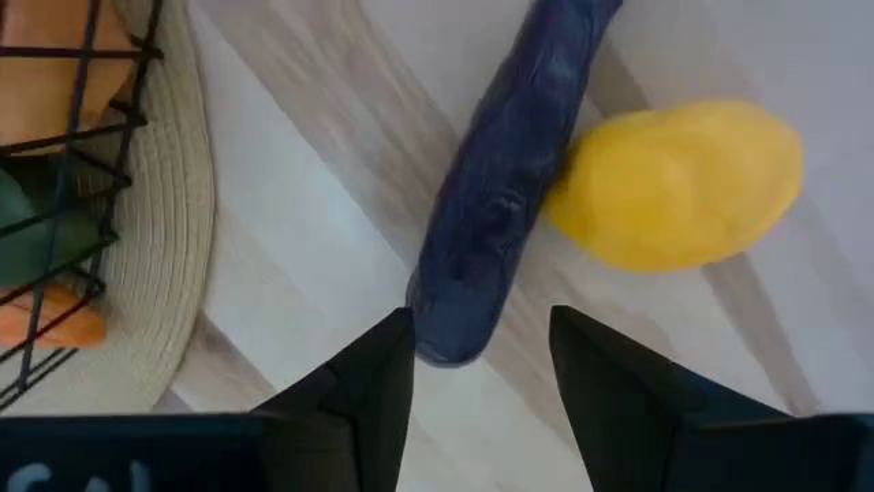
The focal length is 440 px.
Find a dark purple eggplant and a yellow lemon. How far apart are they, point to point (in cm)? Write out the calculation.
Dark purple eggplant: at (505, 171), depth ≈ 13.1 cm
Yellow lemon: at (678, 186), depth ≈ 11.9 cm
Offset across the image ≈ 4.5 cm
Depth offset = 13.1 − 11.9 = 1.2 cm
Distance = √(offset across the image² + depth offset²) = √(4.5² + 1.2²) = 4.7 cm
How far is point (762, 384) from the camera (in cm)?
17.9
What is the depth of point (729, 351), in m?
0.176
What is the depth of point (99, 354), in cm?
20.4
